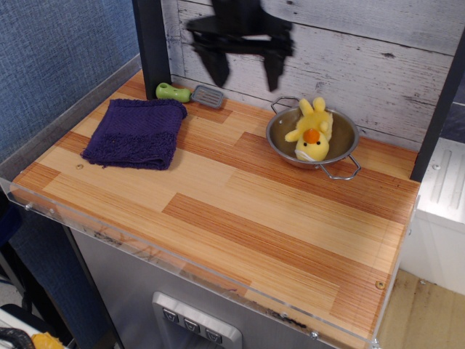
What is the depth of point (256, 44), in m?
0.40
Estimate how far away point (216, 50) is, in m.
0.42
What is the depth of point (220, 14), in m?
0.38
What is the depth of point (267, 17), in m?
0.39
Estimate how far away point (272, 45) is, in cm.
39.1
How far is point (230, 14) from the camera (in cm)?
37.3
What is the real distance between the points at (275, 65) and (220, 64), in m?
0.07
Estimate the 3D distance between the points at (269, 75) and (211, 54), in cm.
5.9
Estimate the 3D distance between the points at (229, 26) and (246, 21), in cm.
1.6
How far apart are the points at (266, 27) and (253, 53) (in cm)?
3.1
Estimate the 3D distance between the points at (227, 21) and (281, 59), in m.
0.06
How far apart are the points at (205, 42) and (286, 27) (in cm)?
8.0
